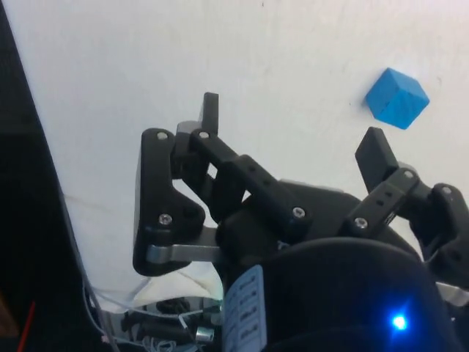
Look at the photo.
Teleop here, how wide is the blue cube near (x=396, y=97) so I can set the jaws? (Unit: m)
0.069 meters.

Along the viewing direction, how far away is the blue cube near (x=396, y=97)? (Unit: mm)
547 millimeters.

